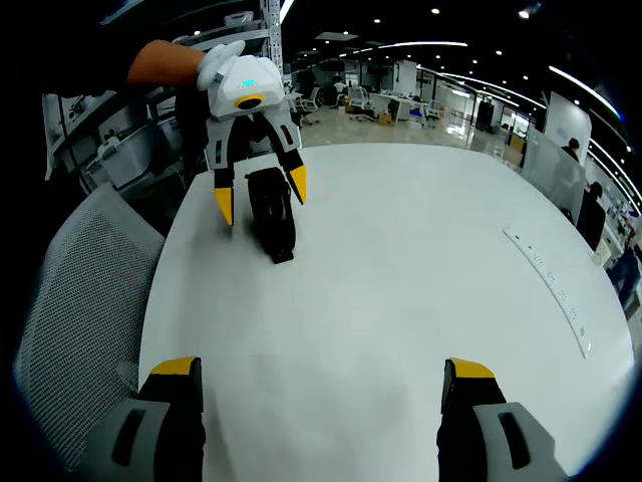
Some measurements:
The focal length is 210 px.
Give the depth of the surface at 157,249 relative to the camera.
About 11.0 inches.
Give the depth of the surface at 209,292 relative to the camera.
About 8.4 inches.
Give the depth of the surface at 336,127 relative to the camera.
About 124.2 inches.
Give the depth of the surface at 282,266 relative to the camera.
About 9.3 inches.
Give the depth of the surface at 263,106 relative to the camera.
About 6.7 inches.
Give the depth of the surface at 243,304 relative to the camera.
About 8.0 inches.
